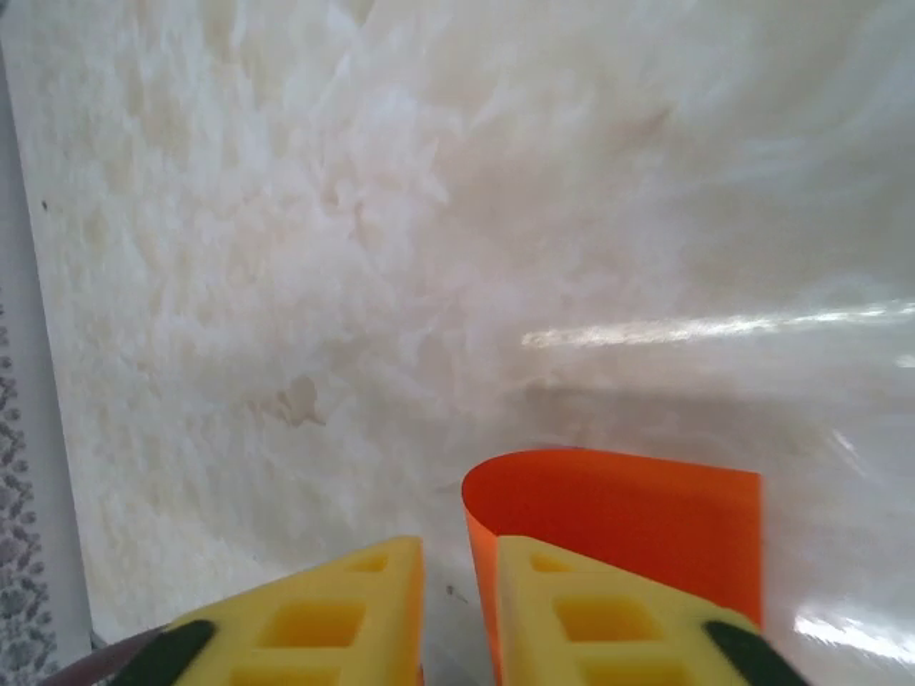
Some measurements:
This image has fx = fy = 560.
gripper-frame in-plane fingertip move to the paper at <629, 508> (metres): right: 0.052 and down: 0.046
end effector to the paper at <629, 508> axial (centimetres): 6.4
